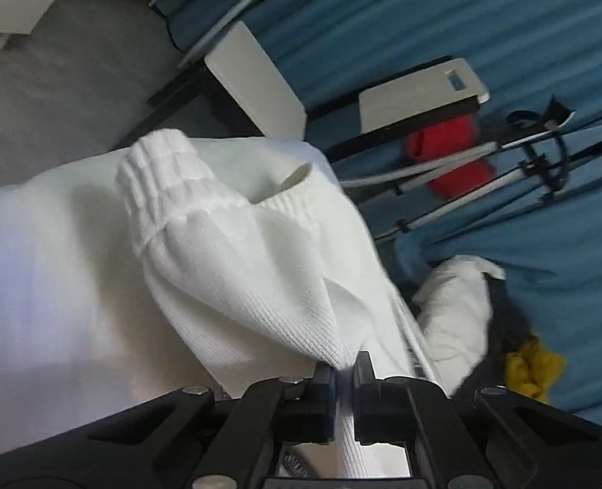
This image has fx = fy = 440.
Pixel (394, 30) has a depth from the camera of 141.4 centimetres.
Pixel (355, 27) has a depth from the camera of 146.0 centimetres.
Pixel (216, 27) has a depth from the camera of 152.9 centimetres.
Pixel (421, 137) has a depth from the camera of 138.8 centimetres.
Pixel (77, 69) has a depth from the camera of 113.9 centimetres.
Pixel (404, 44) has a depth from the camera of 141.8 centimetres.
